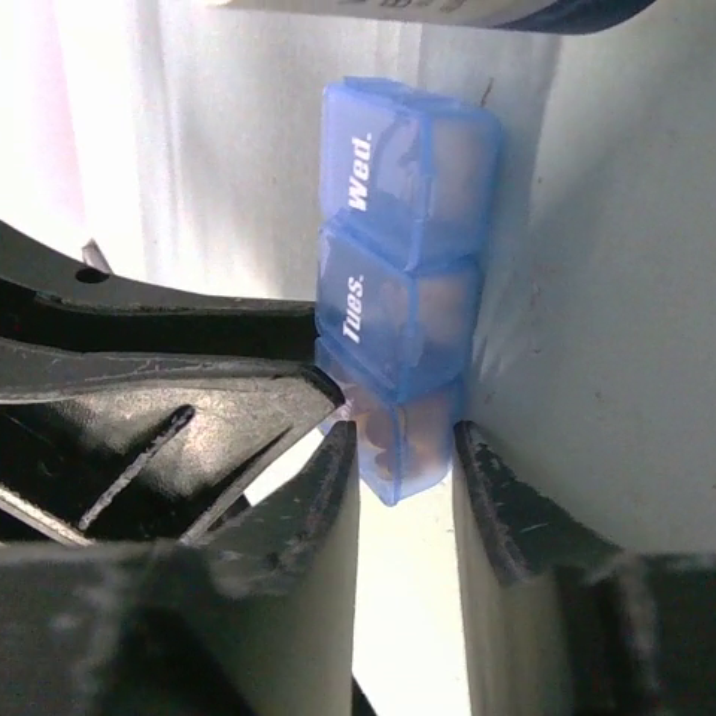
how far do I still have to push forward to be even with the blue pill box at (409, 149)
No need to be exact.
2 centimetres
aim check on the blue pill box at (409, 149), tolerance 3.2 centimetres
No
